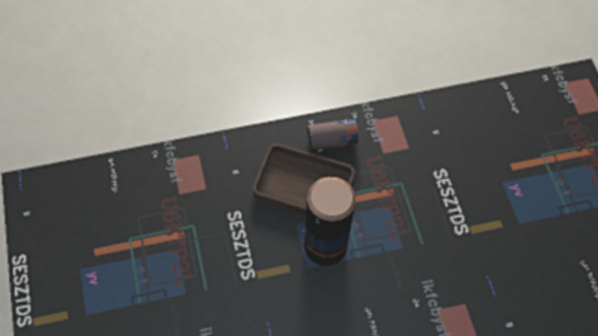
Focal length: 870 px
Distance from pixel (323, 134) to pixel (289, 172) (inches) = 2.5
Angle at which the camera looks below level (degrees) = 61
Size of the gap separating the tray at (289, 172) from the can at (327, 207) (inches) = 0.3
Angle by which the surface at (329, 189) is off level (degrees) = 1
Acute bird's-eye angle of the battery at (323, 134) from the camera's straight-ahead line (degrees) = 77
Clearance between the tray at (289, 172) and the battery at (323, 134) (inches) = 0.3
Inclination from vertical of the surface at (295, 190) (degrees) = 90
